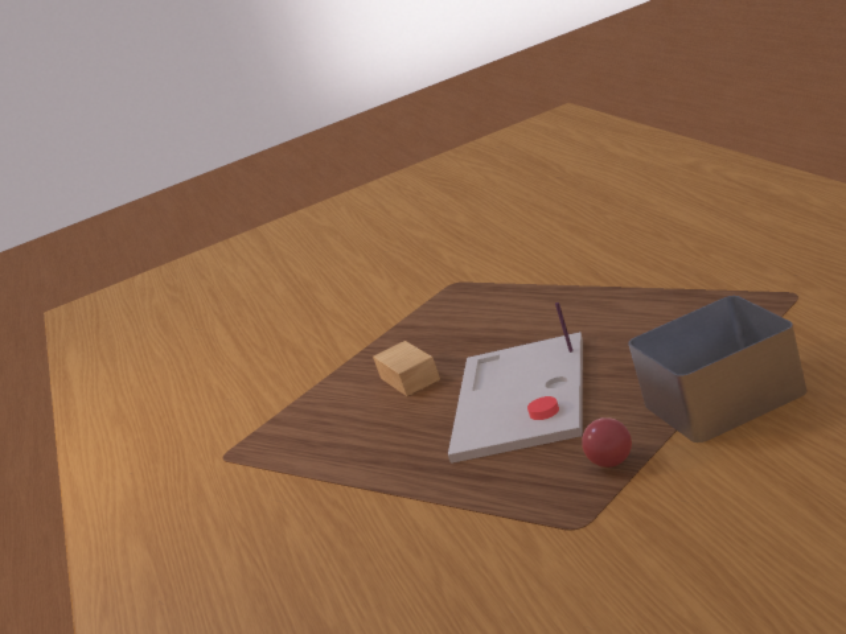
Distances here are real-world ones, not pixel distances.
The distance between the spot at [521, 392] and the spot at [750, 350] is 24.1 centimeters.
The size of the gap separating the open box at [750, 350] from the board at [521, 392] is 5.6 centimeters.
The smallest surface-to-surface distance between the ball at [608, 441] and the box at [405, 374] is 26.3 centimeters.
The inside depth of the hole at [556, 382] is 0.5 centimeters.
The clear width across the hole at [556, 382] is 2.2 centimeters.
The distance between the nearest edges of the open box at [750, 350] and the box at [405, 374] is 24.6 centimeters.
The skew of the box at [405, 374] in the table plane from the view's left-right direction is 64 deg.
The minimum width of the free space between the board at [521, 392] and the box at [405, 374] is 2.9 centimeters.
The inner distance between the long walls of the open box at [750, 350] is 9.3 centimeters.
